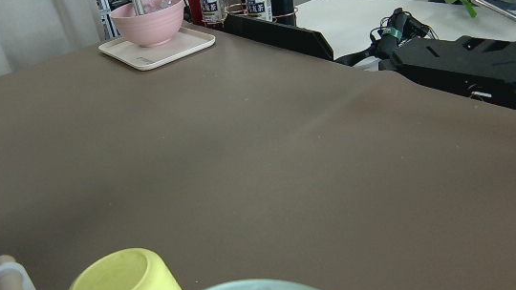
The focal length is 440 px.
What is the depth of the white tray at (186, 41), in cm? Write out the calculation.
Physical size ~ 26.5 cm
Opposite edges: (112, 56), (214, 41)
Size in pixels = sqrt((214 - 112)**2 + (56 - 41)**2) = 103 px
Depth = focal length * physical size / size in pixels = 440 * 26.5 / 103 = 113.2 cm
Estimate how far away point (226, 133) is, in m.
0.689
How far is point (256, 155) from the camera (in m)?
0.615
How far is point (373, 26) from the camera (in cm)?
125.6
